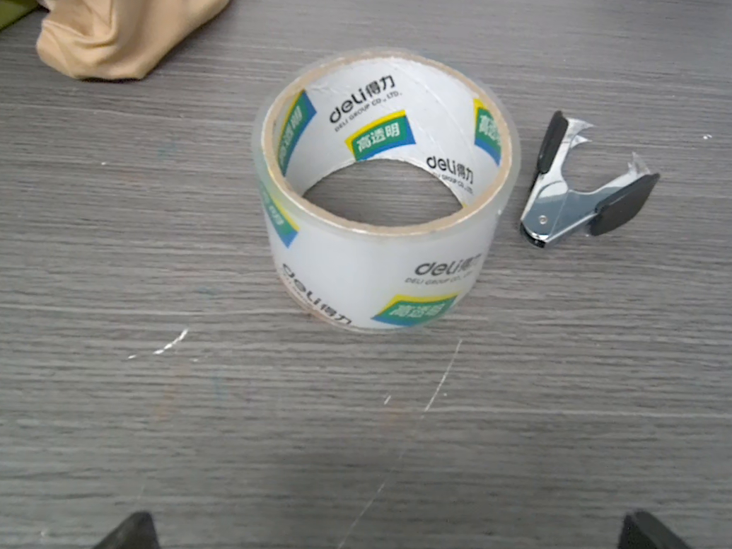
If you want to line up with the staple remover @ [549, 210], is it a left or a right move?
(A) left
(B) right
(B)
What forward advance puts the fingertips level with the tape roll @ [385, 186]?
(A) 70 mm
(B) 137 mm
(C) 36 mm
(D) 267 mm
(B)
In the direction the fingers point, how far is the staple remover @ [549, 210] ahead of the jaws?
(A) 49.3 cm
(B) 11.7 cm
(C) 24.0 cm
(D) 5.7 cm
(B)
